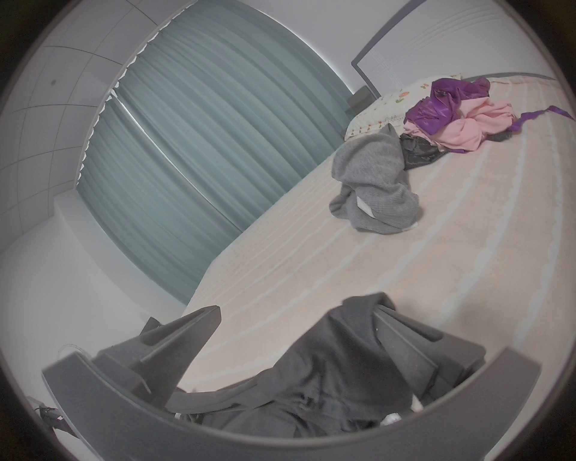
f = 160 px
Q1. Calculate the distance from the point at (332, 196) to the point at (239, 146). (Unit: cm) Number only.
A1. 113.7

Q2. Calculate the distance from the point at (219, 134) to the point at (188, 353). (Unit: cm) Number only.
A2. 153.7

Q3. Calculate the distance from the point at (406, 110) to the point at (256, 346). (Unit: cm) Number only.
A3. 83.4

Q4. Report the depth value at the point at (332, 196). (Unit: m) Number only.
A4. 0.464

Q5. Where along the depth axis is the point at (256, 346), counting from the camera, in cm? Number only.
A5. 23.1

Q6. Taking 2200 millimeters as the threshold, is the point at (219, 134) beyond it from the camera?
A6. No.

